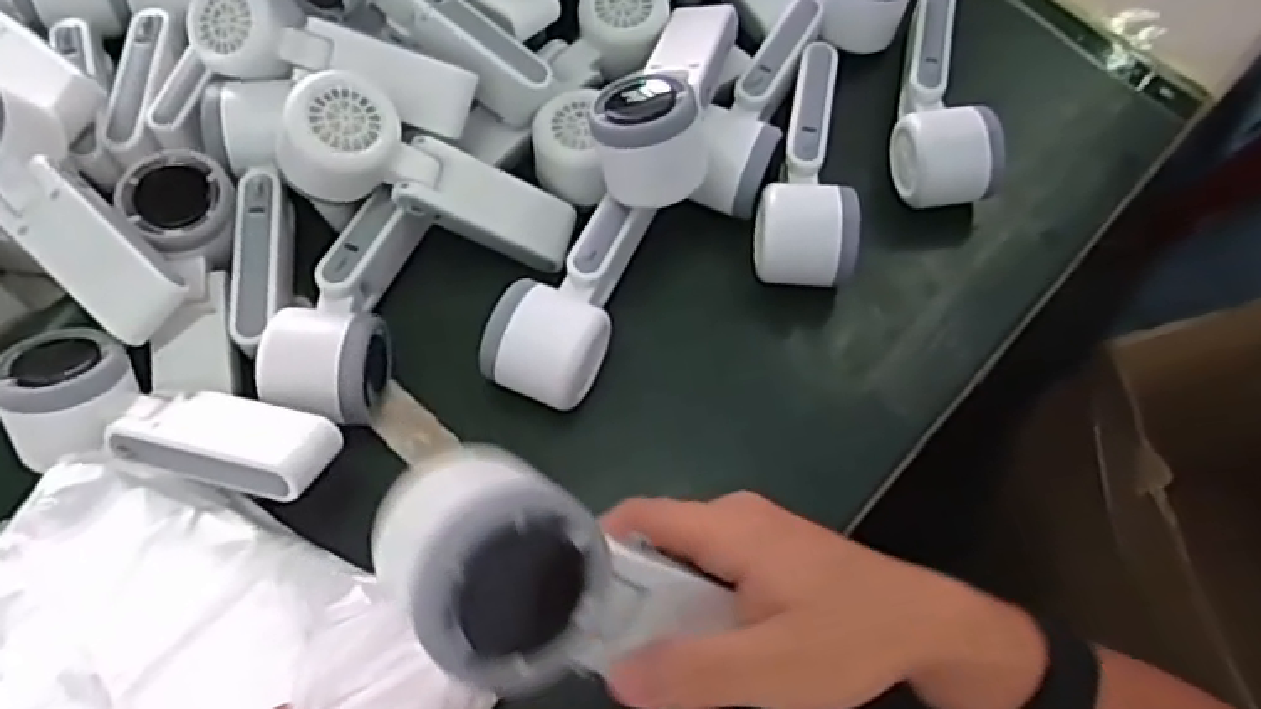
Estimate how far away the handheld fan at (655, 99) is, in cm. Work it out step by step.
Endpoints: (679, 8), (637, 209)
Actual size ≈ 11.8 cm
Size in pixels = sqrt((679 - 637)^2 + (209 - 8)^2) = 205 px
Focal length ≈ 940 px
Depth = focal length * actual size / size in pixels = 940 * 11.8 / 205 = 54.1 cm
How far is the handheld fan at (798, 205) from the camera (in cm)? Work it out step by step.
Endpoints: (818, 41), (803, 285)
Actual size ≈ 14.8 cm
Size in pixels = sqrt((818 - 803)^2 + (285 - 41)^2) = 244 px
Depth = focal length * actual size / size in pixels = 940 * 14.8 / 244 = 57.0 cm
